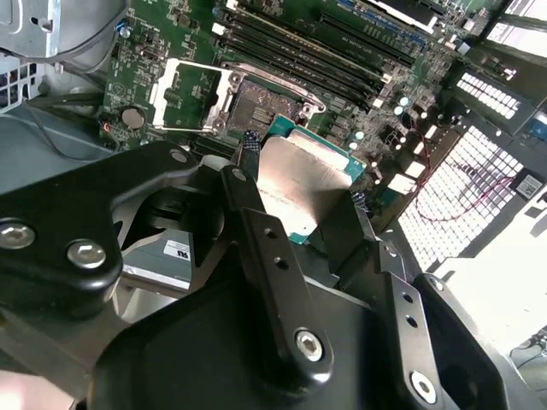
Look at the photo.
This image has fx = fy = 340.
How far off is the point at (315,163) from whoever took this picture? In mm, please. 144 mm
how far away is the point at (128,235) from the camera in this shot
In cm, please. 9.9 cm
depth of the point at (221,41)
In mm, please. 278 mm
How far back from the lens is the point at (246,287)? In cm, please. 7.6 cm
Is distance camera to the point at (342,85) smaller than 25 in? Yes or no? Yes
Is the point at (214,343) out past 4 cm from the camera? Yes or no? Yes
